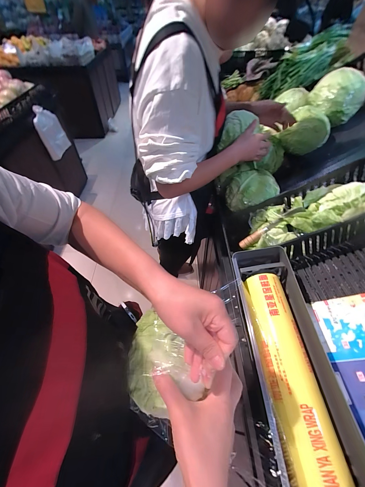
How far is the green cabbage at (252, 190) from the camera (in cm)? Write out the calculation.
Edge pixels: (225, 197), (276, 180)
Real span ≈ 17.4 cm
Span in pixels = √((276 - 225)² + (197 - 180)²) = 54 px
Focal length ≈ 210 px
Distance = focal length × real span / span in pixels = 210 × 17.4 / 54 = 67.7 cm
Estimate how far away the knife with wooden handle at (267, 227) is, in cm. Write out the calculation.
Edge pixels: (239, 247), (301, 207)
Real span ≈ 22.1 cm
Span in pixels = √((301 - 239)² + (247 - 207)²) = 74 px
Distance = focal length × real span / span in pixels = 210 × 22.1 / 74 = 62.7 cm
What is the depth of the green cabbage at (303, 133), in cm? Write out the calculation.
Edge pixels: (319, 110), (288, 153)
Real span ≈ 19.2 cm
Span in pixels = √((319 - 288)² + (153 - 110)²) = 53 px
Distance = focal length × real span / span in pixels = 210 × 19.2 / 53 = 76.1 cm
